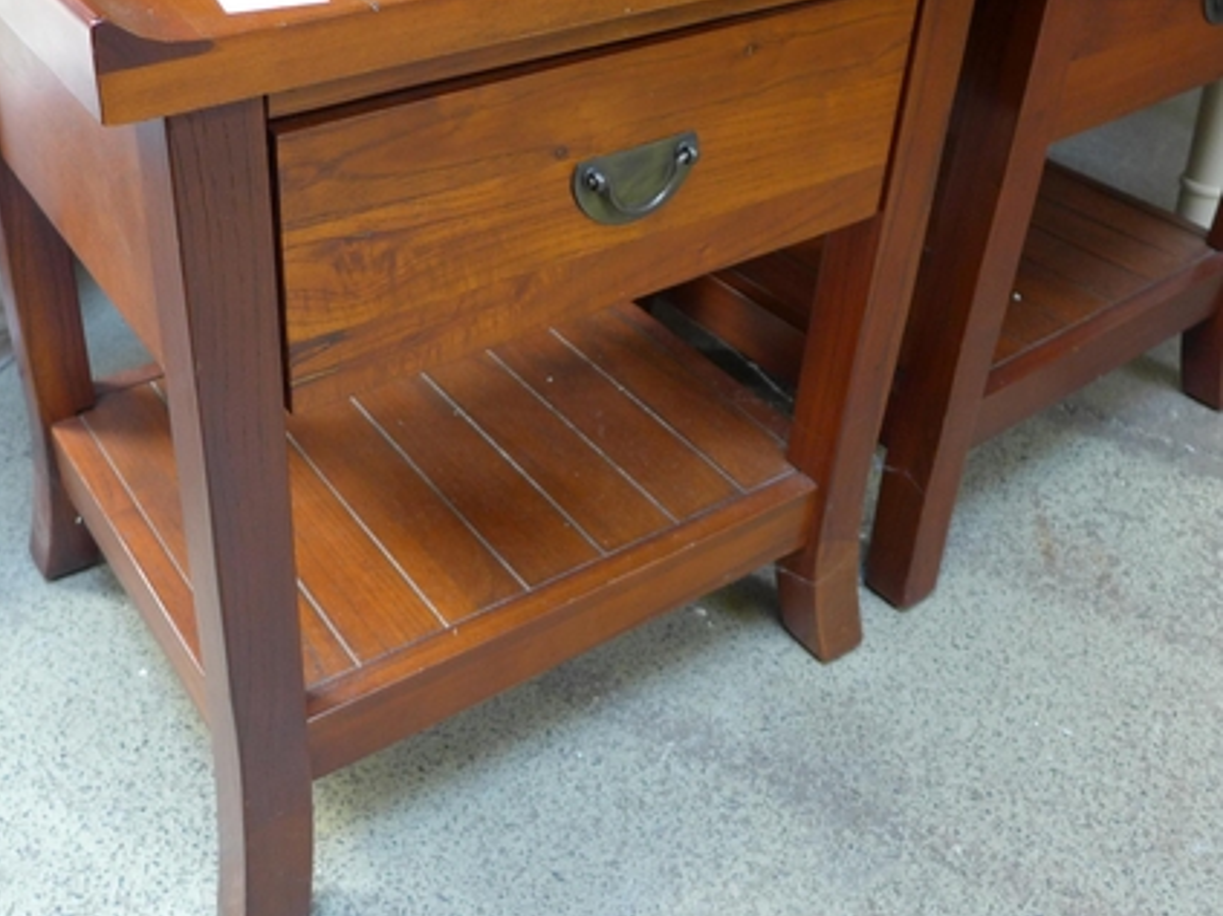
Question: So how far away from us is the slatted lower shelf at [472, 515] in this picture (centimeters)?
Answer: Approx. 145.4 cm

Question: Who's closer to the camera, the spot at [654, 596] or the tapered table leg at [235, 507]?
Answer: The tapered table leg at [235, 507]

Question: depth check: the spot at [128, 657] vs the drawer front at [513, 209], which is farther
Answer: The spot at [128, 657]

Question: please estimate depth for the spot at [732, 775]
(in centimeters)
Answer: Approx. 148.6 cm

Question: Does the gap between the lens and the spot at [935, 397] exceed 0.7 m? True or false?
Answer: True

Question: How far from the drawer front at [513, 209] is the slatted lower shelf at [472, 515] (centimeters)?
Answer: Approx. 36.4 cm

